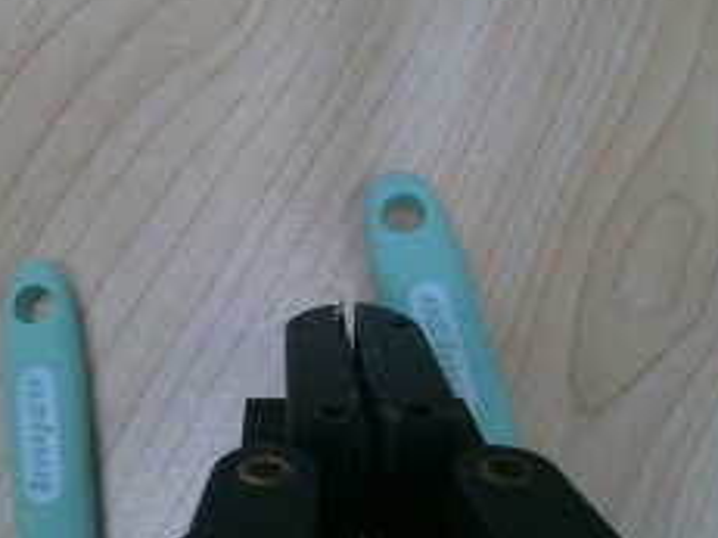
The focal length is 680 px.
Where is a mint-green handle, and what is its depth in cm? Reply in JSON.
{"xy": [51, 449], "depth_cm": 11.9}
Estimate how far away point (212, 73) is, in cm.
13.7
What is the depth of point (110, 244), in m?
0.13
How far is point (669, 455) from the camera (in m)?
0.12
